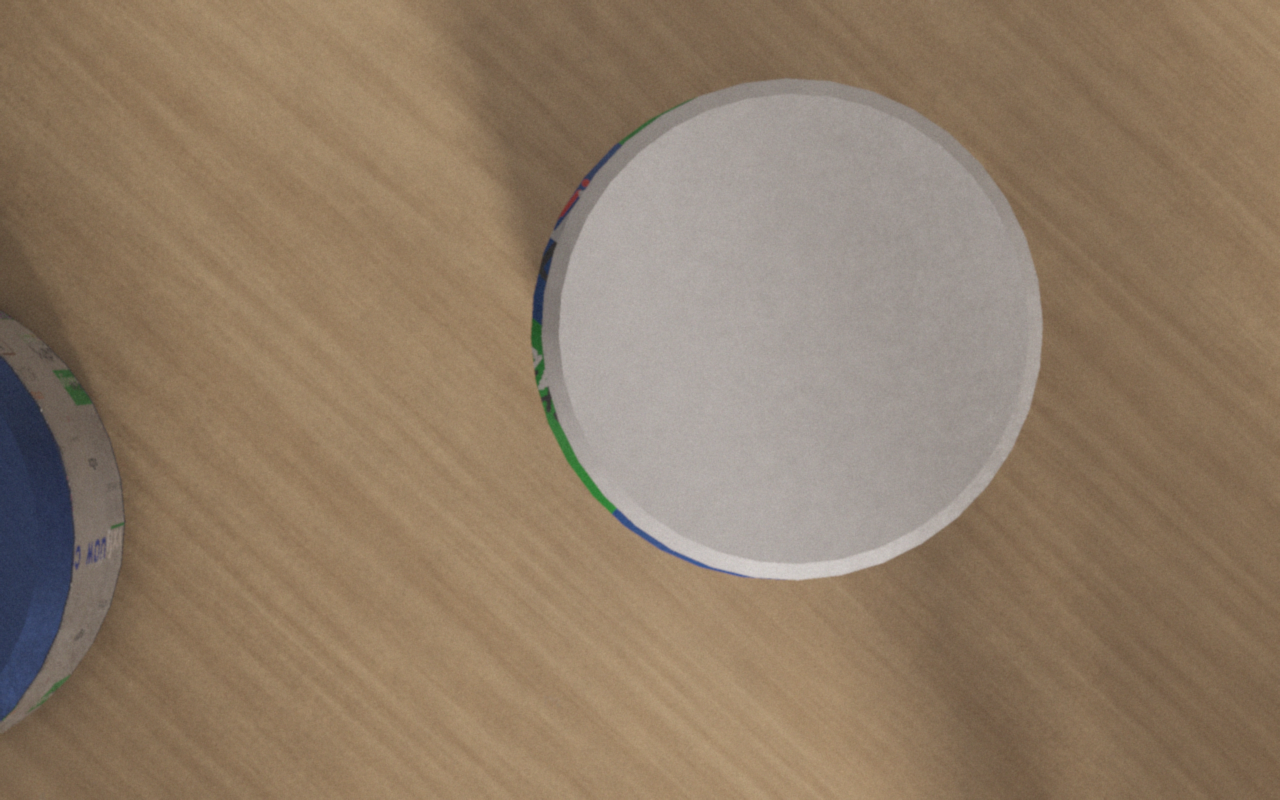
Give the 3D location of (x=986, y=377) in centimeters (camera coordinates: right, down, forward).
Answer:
(3.8, -0.2, 18.5)

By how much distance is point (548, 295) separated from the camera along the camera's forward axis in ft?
0.612

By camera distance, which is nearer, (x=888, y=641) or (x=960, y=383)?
(x=960, y=383)

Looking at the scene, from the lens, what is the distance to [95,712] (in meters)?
0.299

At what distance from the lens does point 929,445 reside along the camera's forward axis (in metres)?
0.186

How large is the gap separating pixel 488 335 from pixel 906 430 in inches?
4.96

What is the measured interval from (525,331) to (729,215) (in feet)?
0.383

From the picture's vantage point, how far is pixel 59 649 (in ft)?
0.898

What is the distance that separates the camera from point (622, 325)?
185 millimetres

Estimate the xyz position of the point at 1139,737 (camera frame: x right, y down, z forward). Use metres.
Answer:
(0.089, 0.060, 0.299)

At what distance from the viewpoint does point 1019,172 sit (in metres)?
0.296

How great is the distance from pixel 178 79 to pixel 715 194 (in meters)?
0.147

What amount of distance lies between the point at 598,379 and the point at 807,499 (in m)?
0.027

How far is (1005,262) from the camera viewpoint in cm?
18.5

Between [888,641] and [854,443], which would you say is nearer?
[854,443]

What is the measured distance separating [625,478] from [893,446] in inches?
1.17

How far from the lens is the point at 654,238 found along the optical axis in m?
0.185

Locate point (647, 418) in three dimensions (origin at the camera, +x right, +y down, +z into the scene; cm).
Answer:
(0.1, 0.2, 18.5)

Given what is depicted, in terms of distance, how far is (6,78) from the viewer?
296 millimetres

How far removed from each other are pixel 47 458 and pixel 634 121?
11.4cm
